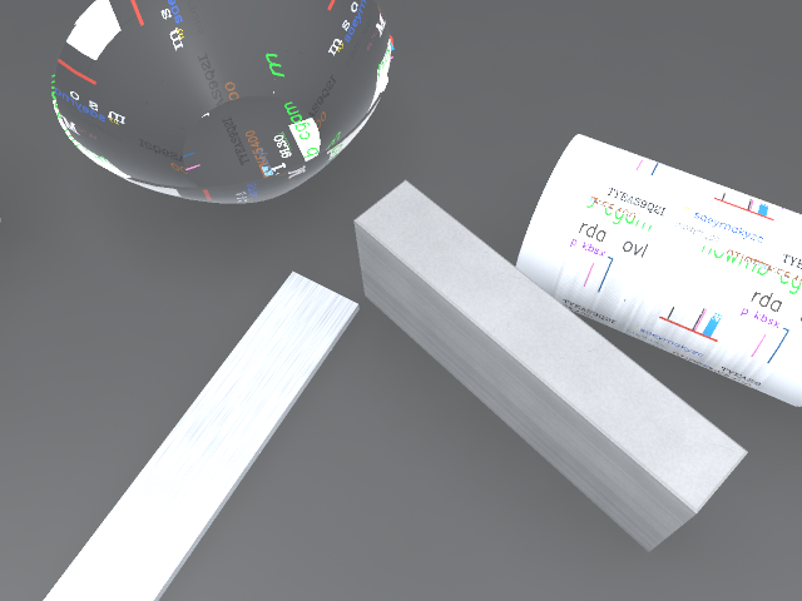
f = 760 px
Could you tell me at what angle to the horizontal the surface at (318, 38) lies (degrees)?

56 degrees

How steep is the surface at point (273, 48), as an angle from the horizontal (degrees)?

54 degrees

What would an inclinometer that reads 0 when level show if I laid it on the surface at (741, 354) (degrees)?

77 degrees

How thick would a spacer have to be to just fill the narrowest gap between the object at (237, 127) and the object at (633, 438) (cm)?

3 cm

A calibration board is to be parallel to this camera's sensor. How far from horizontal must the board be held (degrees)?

30 degrees

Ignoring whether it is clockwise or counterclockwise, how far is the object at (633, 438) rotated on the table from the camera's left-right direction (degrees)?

46 degrees

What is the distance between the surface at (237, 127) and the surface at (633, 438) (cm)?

22 cm

